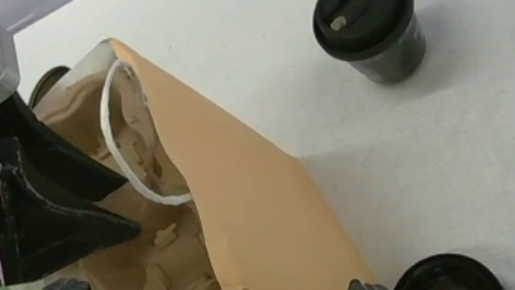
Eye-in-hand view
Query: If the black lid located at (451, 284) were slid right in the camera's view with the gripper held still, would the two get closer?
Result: no
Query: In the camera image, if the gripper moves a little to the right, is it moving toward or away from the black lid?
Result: toward
